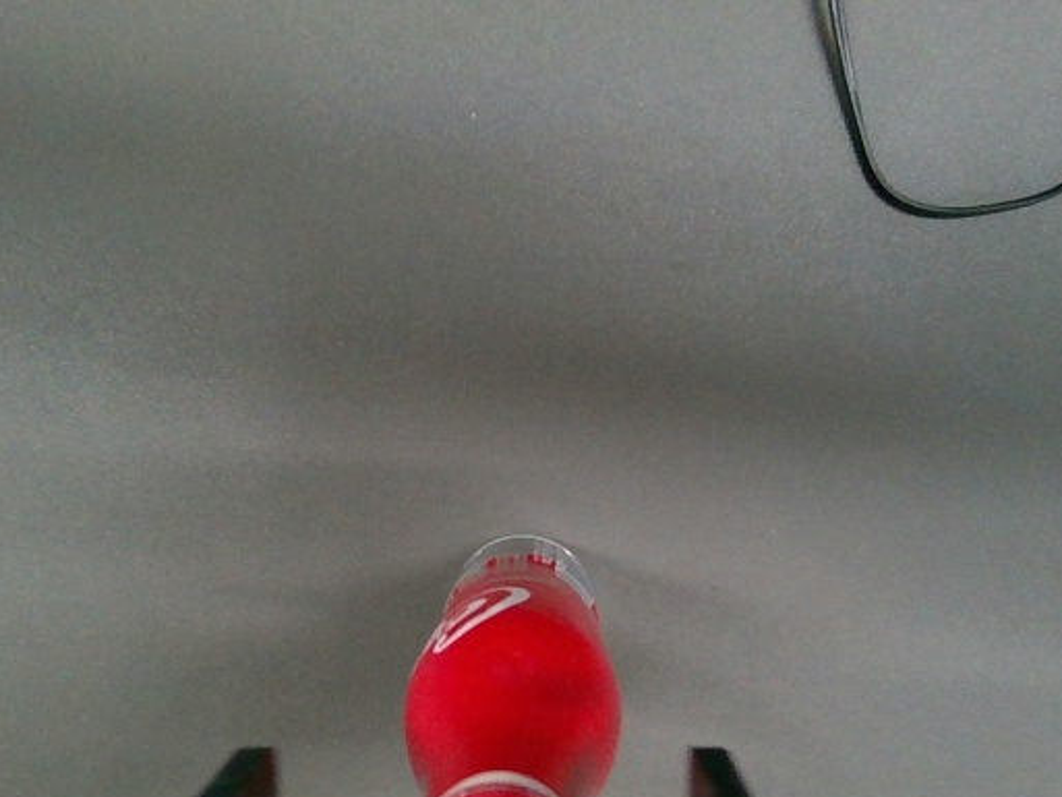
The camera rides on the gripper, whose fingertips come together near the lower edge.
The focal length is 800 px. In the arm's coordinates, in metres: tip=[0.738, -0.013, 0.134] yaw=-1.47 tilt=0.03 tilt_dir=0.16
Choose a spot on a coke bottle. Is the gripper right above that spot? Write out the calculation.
Coke bottle: pixel (510, 719)
Going straight down, the gripper lands at: (473, 771)
Offset right in the picture ≈ 0.007 m
Offset up in the picture ≈ 0.012 m
Picture right, in the arm's axes = (cos(yaw), sin(yaw)) = (cos(-1.47), sin(-1.47)) = (0.101, -0.995)
Picture up, in the arm's axes = (-sin(yaw), cos(yaw)) = (0.995, 0.101)
Move = offset right * picture right + offset up * picture up = 0.007 * (0.101, -0.995) + 0.012 * (0.995, 0.101) = (0.013, -0.006) m
New position = tip + move = (0.738, -0.013) + (0.013, -0.006) = (0.751, -0.019) m
Length of the move = sqrt(0.013^2 + (-0.006)^2) = 0.014 m
Lined up (within 0.02 m)? 0.014 < 0.02, so yes
